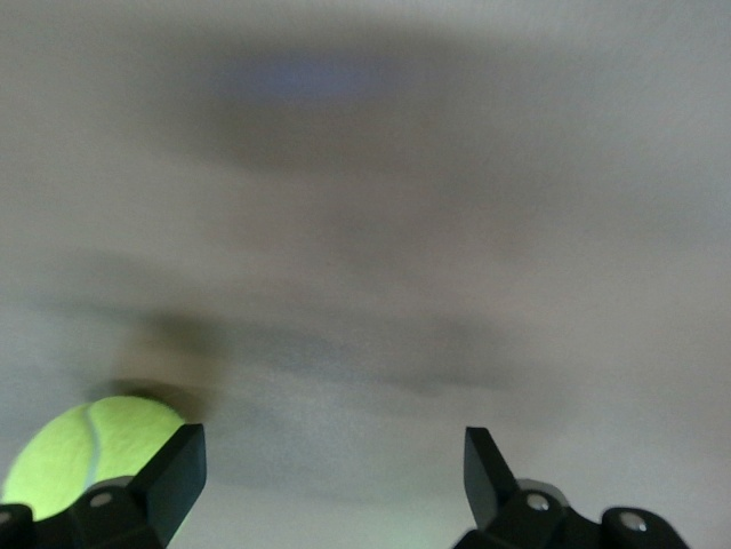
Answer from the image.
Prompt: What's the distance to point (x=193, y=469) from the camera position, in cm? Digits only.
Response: 14.0

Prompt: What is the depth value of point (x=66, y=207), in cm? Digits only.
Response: 14.8

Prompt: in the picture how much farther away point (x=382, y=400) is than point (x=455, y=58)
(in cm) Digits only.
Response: 7.3

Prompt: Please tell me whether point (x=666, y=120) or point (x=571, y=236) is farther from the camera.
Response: point (x=571, y=236)

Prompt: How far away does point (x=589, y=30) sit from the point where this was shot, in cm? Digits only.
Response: 11.6

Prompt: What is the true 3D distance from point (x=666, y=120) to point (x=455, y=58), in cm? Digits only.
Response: 6.5

